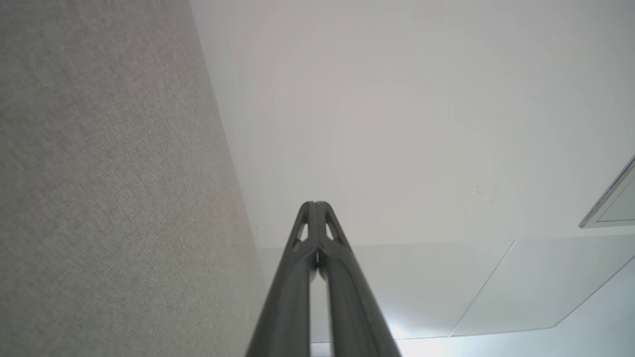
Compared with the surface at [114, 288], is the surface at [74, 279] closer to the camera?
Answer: Yes
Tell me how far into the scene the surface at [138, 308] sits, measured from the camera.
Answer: About 18.7 centimeters
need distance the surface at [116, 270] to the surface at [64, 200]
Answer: About 6.4 centimeters
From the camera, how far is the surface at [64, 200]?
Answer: About 14.0 centimeters
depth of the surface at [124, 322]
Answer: About 17.4 centimeters
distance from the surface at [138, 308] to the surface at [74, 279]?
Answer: About 6.4 centimeters
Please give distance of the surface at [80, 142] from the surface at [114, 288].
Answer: About 10.5 centimeters
